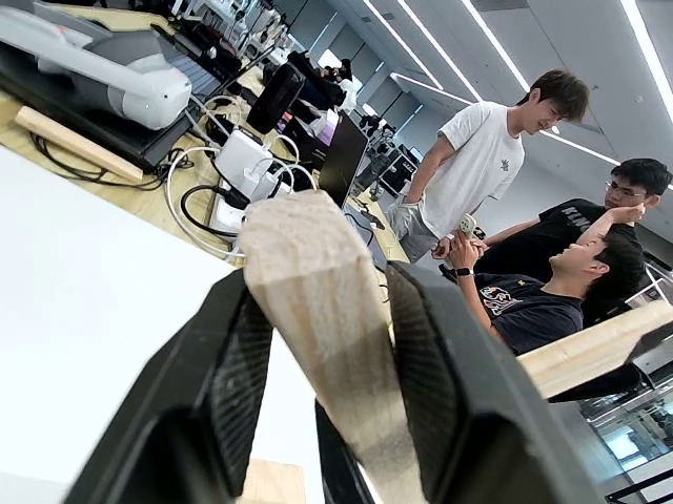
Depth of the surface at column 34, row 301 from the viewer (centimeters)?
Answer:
Its depth is about 24.7 centimeters.
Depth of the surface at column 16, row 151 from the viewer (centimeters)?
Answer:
Its depth is about 33.6 centimeters.
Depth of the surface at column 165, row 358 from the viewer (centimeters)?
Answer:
Its depth is about 5.8 centimeters.
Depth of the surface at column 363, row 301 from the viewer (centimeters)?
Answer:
Its depth is about 7.4 centimeters.
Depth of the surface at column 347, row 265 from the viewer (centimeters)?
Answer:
Its depth is about 7.0 centimeters.
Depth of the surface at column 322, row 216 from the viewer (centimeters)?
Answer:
Its depth is about 8.4 centimeters.
